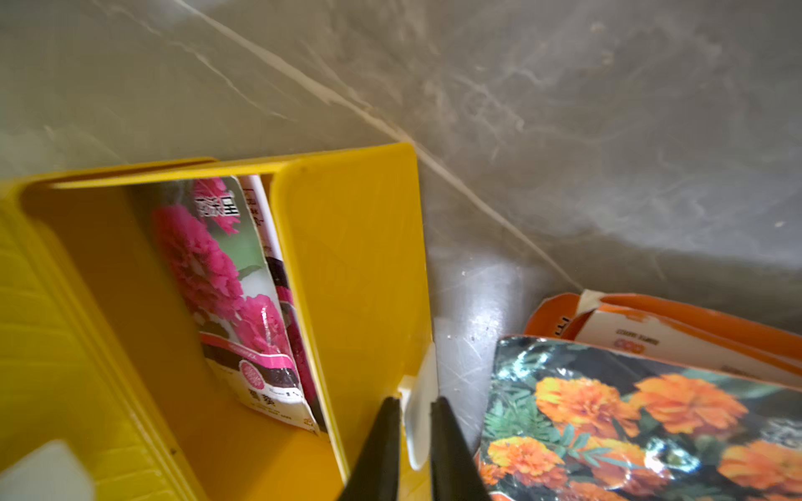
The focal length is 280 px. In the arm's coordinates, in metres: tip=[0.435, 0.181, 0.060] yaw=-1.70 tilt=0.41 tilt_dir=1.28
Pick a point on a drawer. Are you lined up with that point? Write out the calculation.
Drawer: at (347, 260)
Where the gripper would land: (417, 389)
Offset right in the picture ≈ -0.016 m
Offset up in the picture ≈ 0.051 m
Picture right, in the arm's axes = (cos(yaw), sin(yaw)) = (cos(-1.70), sin(-1.70)) = (-0.129, -0.992)
Picture up, in the arm's axes = (-sin(yaw), cos(yaw)) = (0.992, -0.129)
Move = offset right × picture right + offset up × picture up = -0.016 × (-0.129, -0.992) + 0.051 × (0.992, -0.129) = (0.053, 0.009) m
New position = tip + move = (0.435, 0.181) + (0.053, 0.009) = (0.488, 0.190) m
Distance to move = √(0.053² + 0.009²) = 0.054 m
Lined up (within 0.02 m)? 0.054 ≥ 0.02, so no
